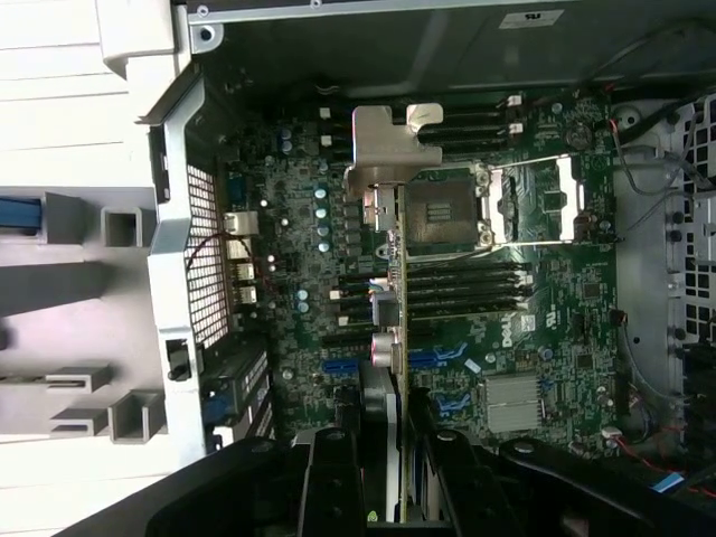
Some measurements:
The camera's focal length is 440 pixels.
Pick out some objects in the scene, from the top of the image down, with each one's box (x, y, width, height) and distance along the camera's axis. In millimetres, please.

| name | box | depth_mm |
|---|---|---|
| green motherboard | [226, 94, 390, 360] | 357 |
| silver heatsink | [486, 374, 54, 59] | 352 |

